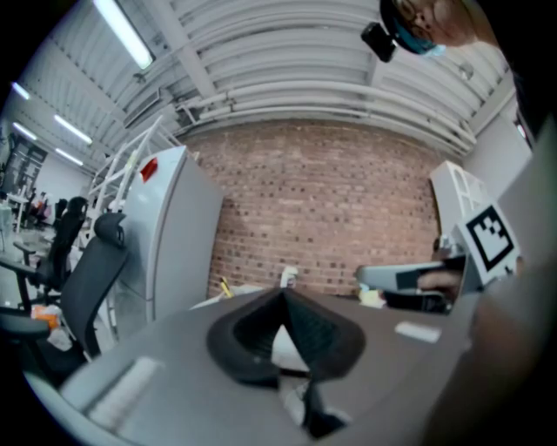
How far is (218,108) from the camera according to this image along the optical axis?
3.845 ft

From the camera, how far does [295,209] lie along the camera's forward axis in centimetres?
103.1

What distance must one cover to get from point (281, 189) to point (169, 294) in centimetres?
108.1

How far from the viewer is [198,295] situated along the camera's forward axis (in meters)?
0.807

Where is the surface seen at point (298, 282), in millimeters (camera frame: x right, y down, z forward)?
(133, 430, 899)

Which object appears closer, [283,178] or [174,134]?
[283,178]

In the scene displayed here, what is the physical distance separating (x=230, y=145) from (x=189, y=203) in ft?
3.266

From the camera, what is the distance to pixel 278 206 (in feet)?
3.462

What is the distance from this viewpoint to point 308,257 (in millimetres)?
933

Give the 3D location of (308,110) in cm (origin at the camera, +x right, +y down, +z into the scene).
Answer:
(30.7, -121.1, 112.6)

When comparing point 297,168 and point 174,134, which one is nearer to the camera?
point 297,168

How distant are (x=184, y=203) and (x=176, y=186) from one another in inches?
4.45

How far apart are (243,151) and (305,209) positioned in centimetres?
92.0

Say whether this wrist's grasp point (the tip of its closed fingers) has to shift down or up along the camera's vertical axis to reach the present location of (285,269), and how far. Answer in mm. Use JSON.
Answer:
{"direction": "down", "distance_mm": 243}

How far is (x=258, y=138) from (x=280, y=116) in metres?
0.444

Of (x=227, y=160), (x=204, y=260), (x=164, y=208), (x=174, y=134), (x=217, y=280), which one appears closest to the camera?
(x=164, y=208)

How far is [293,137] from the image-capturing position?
4.005 ft

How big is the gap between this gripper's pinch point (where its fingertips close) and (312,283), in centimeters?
89.2

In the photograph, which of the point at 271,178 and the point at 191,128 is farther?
the point at 191,128

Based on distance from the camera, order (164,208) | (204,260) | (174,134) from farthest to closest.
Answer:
(174,134), (204,260), (164,208)

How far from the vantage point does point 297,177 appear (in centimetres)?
109.8

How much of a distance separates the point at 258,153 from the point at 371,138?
1.238m

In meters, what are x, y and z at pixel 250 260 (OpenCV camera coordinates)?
(-0.229, 0.290, 0.983)

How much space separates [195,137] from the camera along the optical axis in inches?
58.75

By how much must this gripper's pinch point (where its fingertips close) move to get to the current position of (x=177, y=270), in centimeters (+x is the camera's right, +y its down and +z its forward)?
(-60.5, 22.2, 52.3)

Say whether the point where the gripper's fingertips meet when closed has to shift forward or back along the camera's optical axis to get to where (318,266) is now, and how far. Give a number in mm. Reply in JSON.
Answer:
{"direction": "forward", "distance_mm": 796}

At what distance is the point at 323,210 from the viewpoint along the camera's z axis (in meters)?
1.000
